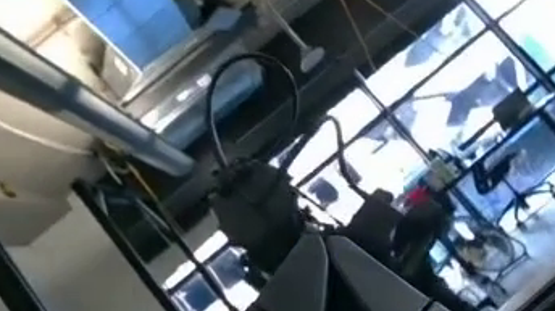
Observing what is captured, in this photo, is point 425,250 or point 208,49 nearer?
point 425,250

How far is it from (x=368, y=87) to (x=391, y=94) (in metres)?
0.197

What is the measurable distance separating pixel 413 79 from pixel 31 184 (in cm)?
311.6

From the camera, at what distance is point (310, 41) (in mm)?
4563

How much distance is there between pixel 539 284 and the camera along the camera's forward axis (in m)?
0.796

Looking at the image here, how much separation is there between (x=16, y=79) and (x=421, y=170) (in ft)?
10.526

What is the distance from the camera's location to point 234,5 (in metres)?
3.463

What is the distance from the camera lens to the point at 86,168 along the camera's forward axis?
4.218 m

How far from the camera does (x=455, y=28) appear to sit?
441.4 cm

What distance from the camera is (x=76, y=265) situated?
397.9 cm

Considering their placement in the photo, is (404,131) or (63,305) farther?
(404,131)

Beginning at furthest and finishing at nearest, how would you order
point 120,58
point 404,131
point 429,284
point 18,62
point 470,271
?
1. point 404,131
2. point 470,271
3. point 120,58
4. point 18,62
5. point 429,284

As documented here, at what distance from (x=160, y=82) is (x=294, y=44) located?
1.308 meters

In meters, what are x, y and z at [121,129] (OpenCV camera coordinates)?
(-0.841, -0.139, 2.865)

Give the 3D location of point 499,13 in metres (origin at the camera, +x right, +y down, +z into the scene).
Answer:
(1.795, -1.148, 4.252)

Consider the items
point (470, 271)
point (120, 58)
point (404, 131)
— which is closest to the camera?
point (120, 58)

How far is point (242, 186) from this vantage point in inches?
15.93

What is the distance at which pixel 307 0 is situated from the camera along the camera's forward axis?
449.7cm

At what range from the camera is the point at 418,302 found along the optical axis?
0.074 meters

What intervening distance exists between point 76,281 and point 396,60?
3108 mm

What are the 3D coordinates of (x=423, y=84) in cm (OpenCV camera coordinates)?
(121.9, -59.2, 439.2)

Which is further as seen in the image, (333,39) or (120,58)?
(333,39)

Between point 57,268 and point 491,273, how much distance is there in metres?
3.199
